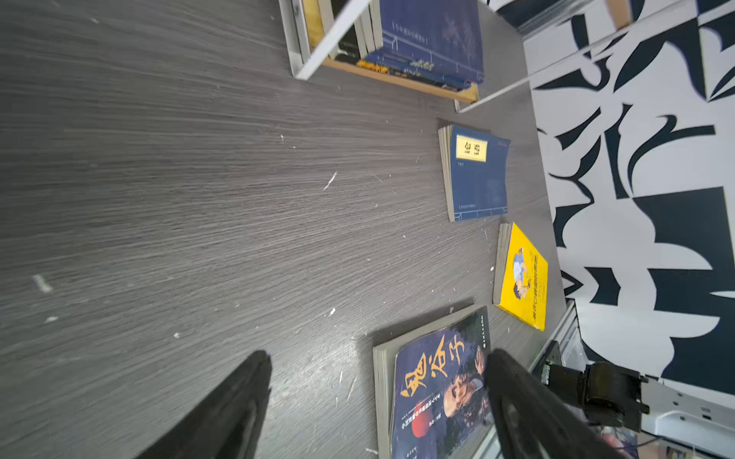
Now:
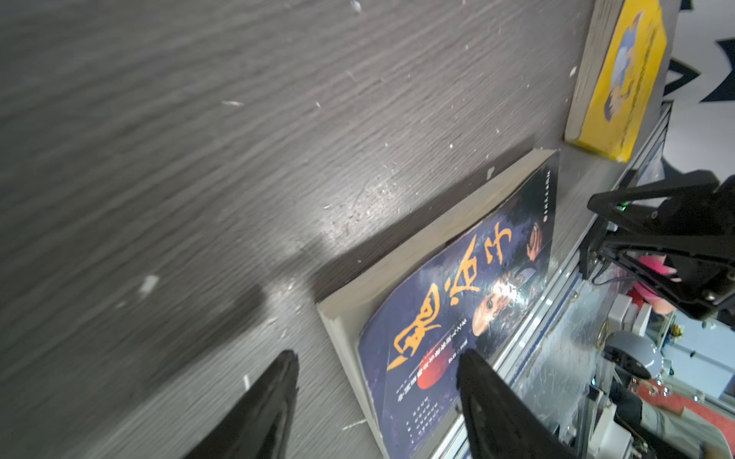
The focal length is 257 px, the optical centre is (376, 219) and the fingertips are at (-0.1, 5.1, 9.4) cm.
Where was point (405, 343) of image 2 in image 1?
[409, 383]
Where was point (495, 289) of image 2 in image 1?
[456, 383]
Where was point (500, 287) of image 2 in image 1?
[460, 383]
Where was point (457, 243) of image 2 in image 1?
[434, 334]
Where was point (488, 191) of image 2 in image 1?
[450, 317]
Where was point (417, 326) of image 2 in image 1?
[415, 376]
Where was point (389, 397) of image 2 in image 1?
[398, 419]
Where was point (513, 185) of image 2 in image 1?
[462, 316]
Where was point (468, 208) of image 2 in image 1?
[441, 321]
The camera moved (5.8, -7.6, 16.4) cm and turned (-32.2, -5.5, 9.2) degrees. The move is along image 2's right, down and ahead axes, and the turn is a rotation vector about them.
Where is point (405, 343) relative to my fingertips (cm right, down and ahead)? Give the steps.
In image 1: (409, 383)
Lens distortion: small
Without the rotation = (409, 383) rotated by (32.2, 5.5, -9.2) degrees = (440, 214)
Parallax in y = 214 - 343 = -129 px
Pixels from centre = 214 - 219 = -5 px
Depth = (focal length * move down - pixels from centre * move ahead) / parallax = (257 * (-7.6) - (-5) * 16.4) / (-129) = (-1953.2 - (-82)) / (-129) = -1871.2 / (-129) = 14.5 cm
Right of the camera ~ 1.6 cm
Down from the camera ~ 6.5 cm
From the fingertips = (right, down, depth) - fingertips = (1.6, 6.5, 14.5) - (-0.1, 5.1, 9.4) = (1.7, 1.4, 5.1) cm
Between the fingers? no
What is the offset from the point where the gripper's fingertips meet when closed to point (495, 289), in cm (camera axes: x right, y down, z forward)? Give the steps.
In image 1: (456, 383)
Lens distortion: small, but non-square pixels can throw off triangulation
Depth ~ 19.6 cm
Right of the camera ~ 9.0 cm
Down from the camera ~ 5.0 cm
From the fingertips = (right, down, depth) - fingertips = (9.0, 5.0, 19.6) - (-0.1, 5.1, 9.4) = (9.1, -0.1, 10.2) cm
Between the fingers? no
